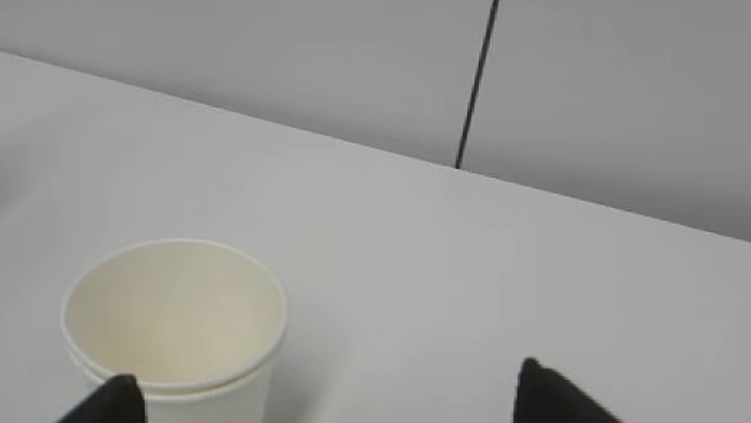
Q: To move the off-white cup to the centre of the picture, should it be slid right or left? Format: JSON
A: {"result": "right"}
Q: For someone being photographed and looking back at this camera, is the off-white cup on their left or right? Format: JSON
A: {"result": "right"}
